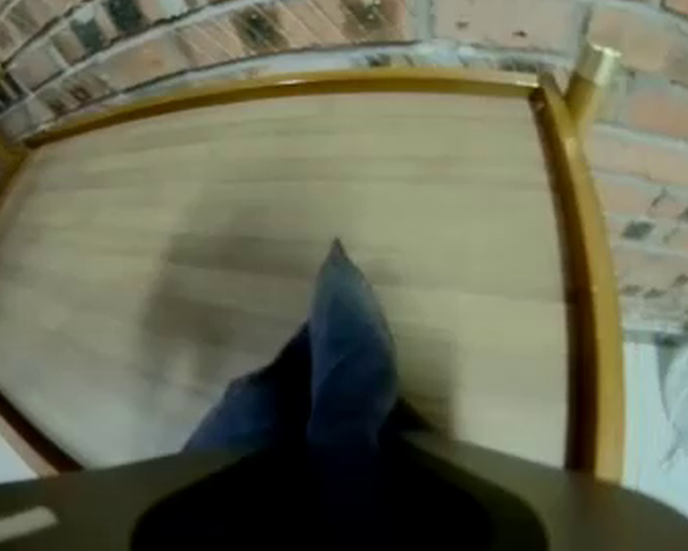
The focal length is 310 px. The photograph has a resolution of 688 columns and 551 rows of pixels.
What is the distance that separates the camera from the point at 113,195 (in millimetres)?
213

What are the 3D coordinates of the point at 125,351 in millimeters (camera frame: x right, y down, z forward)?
(-118, 40, 144)

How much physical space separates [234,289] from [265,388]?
6.2 cm

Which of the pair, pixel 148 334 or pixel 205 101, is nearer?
pixel 148 334

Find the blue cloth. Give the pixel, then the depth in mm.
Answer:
[347, 343], 100 mm

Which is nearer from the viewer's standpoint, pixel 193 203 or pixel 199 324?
pixel 199 324

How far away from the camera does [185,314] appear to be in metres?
0.15

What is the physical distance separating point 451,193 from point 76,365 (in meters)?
0.23

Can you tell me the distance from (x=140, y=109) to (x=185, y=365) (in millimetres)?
269

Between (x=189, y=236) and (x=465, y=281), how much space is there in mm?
153

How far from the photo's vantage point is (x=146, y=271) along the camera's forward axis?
0.550 feet

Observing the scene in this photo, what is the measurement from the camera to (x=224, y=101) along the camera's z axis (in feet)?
0.77

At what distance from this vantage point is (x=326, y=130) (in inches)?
7.60

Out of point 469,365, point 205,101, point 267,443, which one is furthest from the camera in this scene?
point 205,101

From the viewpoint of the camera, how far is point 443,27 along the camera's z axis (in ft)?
0.69

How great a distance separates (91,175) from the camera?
0.24m

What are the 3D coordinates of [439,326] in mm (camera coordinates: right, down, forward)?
(39, 21, 122)

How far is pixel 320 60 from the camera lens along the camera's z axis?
25.9cm
